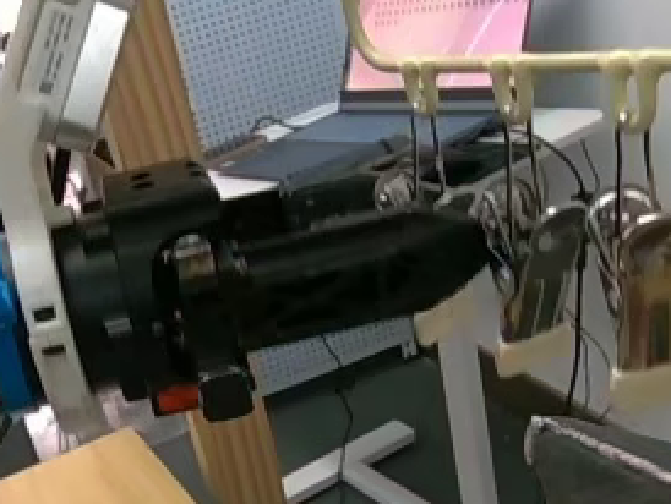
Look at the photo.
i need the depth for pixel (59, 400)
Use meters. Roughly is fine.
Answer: 0.24
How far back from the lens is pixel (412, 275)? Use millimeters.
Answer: 257
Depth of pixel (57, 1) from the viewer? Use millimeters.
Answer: 227
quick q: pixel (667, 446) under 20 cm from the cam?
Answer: yes
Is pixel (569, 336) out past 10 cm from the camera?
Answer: yes
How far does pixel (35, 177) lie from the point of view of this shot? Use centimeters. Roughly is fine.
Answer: 23
